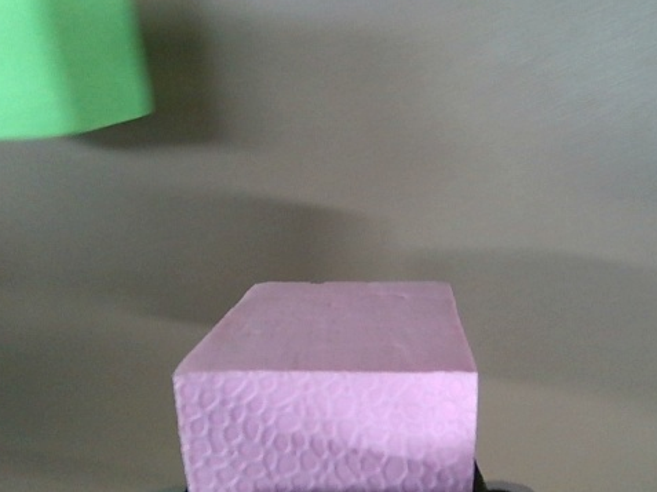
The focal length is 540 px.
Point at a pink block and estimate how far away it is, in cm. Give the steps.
Pixel: (328, 396)
Edges: (179, 432), (474, 432)
Apparent size = 474 - 179 = 295 px
True size ≈ 5.8 cm
Distance from the camera = focal length × true size / apparent size = 540 × 5.8 / 295 = 10.6 cm
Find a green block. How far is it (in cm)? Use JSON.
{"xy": [40, 48], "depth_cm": 17.2}
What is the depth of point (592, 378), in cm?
26.5
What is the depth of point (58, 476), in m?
0.309
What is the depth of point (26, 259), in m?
0.261
